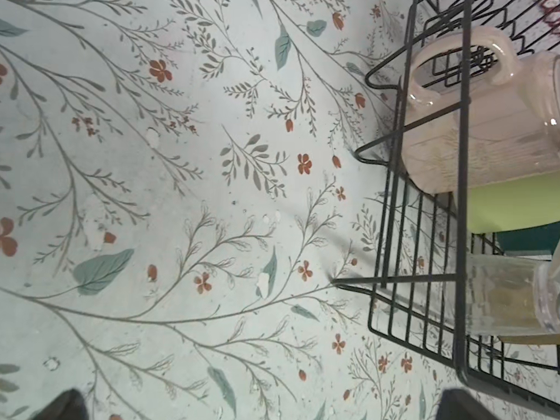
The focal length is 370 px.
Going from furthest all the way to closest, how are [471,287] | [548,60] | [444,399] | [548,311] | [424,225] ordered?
[424,225] > [471,287] > [548,311] > [548,60] > [444,399]

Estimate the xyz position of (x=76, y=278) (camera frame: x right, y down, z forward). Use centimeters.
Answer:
(-10.4, 3.2, 18.8)

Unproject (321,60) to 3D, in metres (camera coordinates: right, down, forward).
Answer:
(0.036, -0.126, 0.333)

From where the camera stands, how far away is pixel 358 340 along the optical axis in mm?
313

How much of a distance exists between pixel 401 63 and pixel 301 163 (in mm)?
207

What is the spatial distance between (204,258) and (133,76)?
112 mm

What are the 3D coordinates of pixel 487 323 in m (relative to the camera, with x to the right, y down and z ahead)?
(0.183, 0.094, 0.341)

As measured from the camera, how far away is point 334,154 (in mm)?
326

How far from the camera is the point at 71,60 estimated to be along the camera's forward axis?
0.20 meters

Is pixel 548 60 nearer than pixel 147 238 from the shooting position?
No

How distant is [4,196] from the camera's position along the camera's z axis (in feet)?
0.57

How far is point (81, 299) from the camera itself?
18.8cm

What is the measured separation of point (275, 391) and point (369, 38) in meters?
0.33

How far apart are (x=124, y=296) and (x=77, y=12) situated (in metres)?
0.15

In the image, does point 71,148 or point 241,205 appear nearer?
point 71,148

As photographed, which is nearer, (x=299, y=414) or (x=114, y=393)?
(x=114, y=393)

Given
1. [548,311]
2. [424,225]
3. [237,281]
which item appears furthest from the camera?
[424,225]

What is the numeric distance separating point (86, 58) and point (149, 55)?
0.04 meters

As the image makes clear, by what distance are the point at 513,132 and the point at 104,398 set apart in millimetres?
308

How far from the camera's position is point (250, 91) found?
0.28m

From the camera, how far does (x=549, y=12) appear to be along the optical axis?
1.671 feet

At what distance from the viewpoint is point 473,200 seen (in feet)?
1.24

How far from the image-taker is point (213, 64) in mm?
258
